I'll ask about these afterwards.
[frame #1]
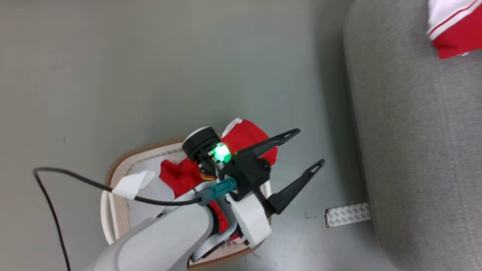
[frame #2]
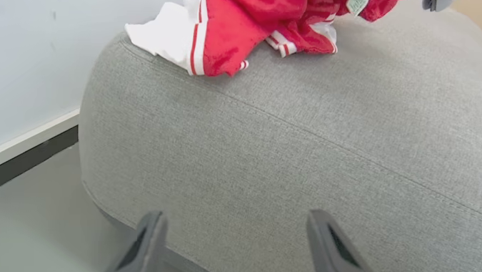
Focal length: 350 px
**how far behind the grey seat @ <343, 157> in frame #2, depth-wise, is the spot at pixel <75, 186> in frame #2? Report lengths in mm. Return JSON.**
{"result_mm": 300}

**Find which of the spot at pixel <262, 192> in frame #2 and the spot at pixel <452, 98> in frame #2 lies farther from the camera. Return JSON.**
{"result": "spot at pixel <452, 98> in frame #2"}

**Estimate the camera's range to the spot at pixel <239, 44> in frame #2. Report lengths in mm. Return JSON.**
{"result_mm": 342}

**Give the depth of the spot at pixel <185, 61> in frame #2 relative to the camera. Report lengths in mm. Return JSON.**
{"result_mm": 348}

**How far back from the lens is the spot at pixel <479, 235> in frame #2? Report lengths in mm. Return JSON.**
{"result_mm": 298}

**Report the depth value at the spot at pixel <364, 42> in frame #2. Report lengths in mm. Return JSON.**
{"result_mm": 459}

